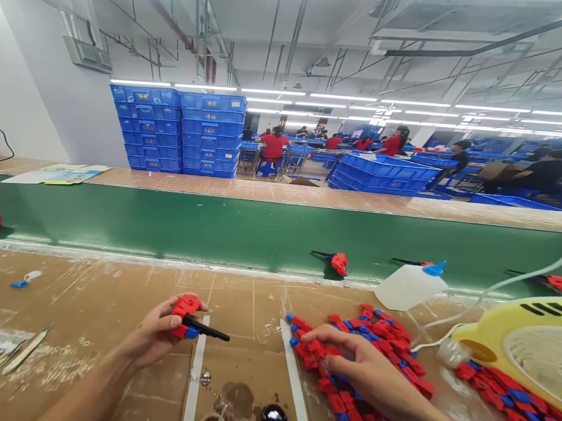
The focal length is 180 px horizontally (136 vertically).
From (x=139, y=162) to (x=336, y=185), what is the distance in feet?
6.042

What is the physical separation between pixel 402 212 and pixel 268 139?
2.905 metres

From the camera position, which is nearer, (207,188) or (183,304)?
(183,304)

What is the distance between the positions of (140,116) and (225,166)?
0.707 metres

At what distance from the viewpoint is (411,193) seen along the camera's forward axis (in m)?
1.975

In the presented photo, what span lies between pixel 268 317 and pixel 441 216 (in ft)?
4.628

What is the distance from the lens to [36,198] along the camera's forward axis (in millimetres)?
996

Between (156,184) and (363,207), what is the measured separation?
4.212 feet

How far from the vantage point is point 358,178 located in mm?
1754

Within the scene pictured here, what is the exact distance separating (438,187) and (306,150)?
4348 millimetres

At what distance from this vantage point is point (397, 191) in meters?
1.821

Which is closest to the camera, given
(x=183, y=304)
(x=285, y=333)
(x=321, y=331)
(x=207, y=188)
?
(x=183, y=304)

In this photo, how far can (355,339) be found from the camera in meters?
0.309

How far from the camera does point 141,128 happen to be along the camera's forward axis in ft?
3.397

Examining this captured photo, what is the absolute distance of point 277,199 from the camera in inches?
44.43

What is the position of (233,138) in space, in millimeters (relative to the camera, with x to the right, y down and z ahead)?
(-330, -669, 1246)

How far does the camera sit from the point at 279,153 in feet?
11.725

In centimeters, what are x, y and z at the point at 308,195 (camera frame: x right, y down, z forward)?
(16.8, -13.3, 130.6)

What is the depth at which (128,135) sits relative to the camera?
1045mm

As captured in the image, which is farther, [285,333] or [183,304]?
[285,333]

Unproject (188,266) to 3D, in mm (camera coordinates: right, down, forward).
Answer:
(-265, 219, 486)

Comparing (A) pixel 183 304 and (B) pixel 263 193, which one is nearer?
(A) pixel 183 304

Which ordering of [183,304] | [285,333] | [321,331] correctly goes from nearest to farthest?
1. [183,304]
2. [321,331]
3. [285,333]
